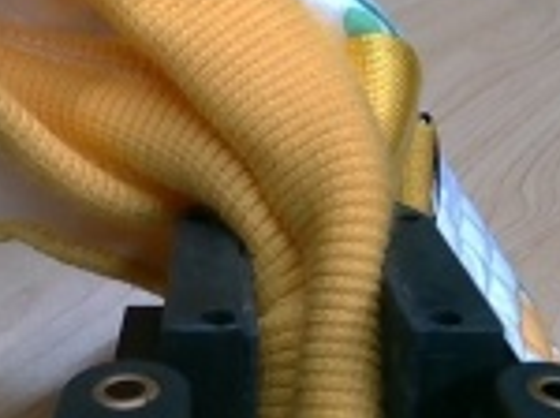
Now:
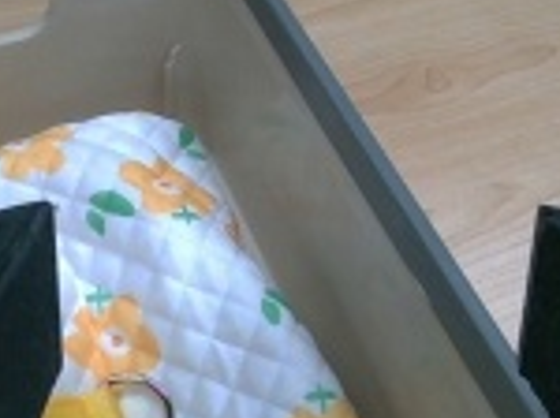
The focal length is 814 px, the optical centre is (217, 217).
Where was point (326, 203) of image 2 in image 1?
out of view
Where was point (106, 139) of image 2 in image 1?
out of view
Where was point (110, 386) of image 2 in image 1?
out of view
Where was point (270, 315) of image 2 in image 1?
out of view
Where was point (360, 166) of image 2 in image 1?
out of view
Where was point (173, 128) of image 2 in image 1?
out of view
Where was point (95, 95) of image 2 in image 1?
out of view
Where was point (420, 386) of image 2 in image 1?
out of view
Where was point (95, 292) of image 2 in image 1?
out of view
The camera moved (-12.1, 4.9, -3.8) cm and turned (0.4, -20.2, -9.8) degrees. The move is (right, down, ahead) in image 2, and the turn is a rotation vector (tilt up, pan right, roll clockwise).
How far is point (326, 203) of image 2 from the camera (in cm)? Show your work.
In image 1: out of view, so can't triangulate
Estimated depth ≈ 21.3 cm
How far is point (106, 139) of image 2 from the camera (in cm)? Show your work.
In image 1: out of view, so can't triangulate
Estimated depth ≈ 24.8 cm
